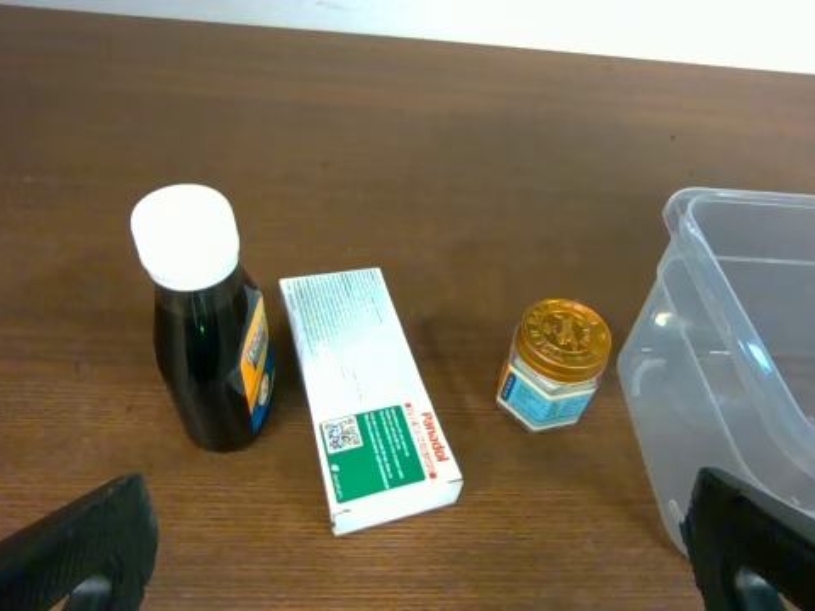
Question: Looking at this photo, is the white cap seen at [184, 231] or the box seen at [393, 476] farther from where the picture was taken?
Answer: The box.

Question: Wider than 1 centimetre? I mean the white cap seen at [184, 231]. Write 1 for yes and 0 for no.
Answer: 1

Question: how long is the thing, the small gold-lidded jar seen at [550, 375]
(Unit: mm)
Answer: 60 millimetres.

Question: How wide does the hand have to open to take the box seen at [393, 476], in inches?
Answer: 1.8 inches.

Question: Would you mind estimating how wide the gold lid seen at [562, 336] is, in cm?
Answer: 3.8 centimetres.

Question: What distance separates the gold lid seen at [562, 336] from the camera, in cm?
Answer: 23.1 centimetres.

